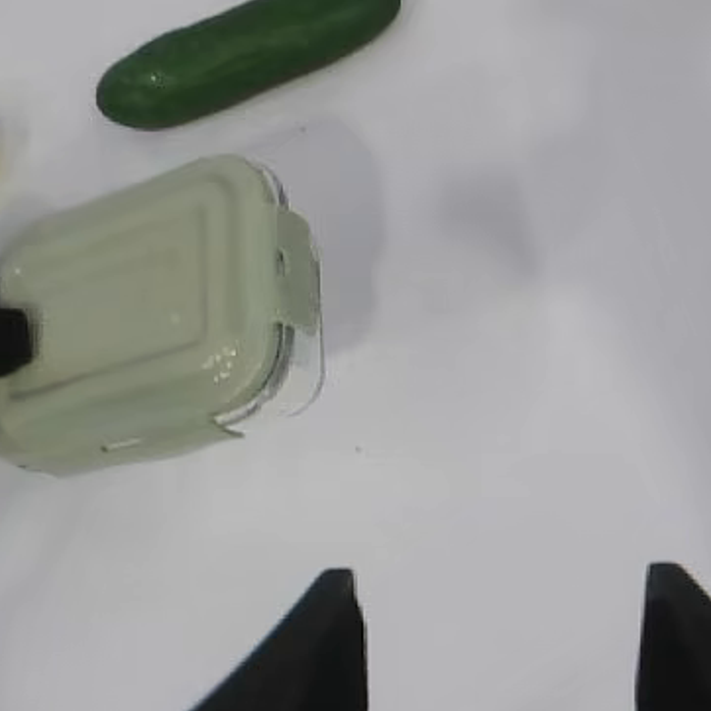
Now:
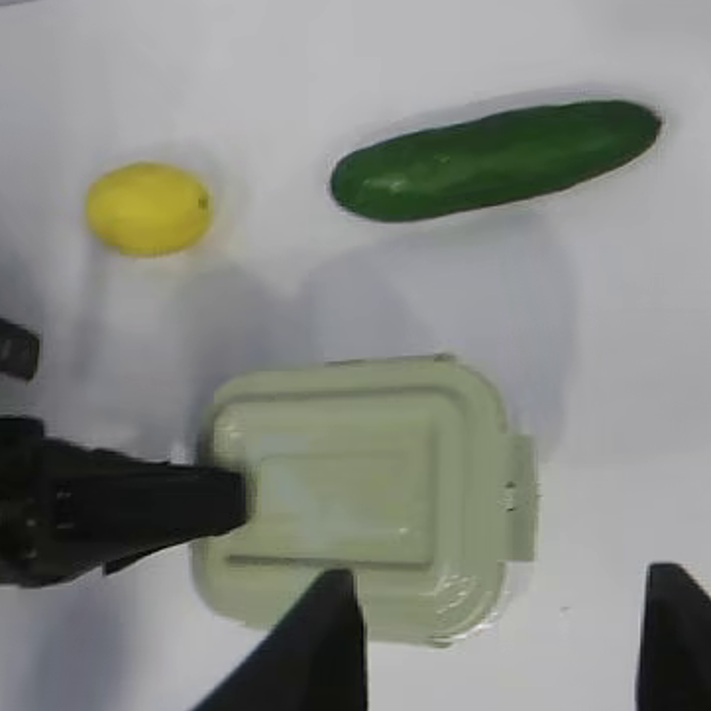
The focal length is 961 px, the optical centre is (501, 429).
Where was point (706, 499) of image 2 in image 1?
[493, 311]
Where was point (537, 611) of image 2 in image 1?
[345, 448]
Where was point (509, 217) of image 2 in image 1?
[277, 104]
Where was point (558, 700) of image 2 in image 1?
[376, 526]
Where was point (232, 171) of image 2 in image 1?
[9, 116]
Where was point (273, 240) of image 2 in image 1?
[53, 167]
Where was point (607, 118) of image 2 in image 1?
out of view
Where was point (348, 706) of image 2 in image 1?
on the gripper
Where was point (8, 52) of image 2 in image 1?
out of view
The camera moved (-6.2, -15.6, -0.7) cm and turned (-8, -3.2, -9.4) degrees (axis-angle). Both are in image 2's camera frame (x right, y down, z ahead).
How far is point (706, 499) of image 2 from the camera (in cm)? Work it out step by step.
Same point in image 1: (493, 311)
Lens distortion: small
With the camera's turn undone = (493, 311) rotated by (8, 3.2, 9.4) degrees = (578, 177)
Disparity in y = 177 - 499 = -322 px
Pixels from centre = 177 - 429 = -252 px
Depth = (focal length * move down - pixels from centre * move ahead) / disparity = (961 * (-15.6) - (-252) * (-0.7)) / (-322) = (-14991.6 - 176.4) / (-322) = -15168 / (-322) = 47.1 cm
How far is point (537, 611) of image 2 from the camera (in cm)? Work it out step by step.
Same point in image 1: (345, 448)
Lens distortion: small
With the camera's turn undone = (345, 448) rotated by (8, 3.2, 9.4) degrees = (408, 293)
Disparity in y = 293 - 611 = -318 px
Pixels from centre = 293 - 429 = -136 px
Depth = (focal length * move down - pixels from centre * move ahead) / disparity = (961 * (-15.6) - (-136) * (-0.7)) / (-318) = (-14991.6 - 95.2) / (-318) = -15086.8 / (-318) = 47.4 cm
